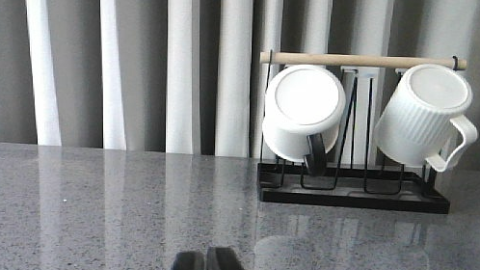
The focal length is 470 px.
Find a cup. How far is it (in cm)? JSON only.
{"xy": [423, 116], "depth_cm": 51.5}
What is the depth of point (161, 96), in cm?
81.1
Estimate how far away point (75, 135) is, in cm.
81.5
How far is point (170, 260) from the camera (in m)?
0.42
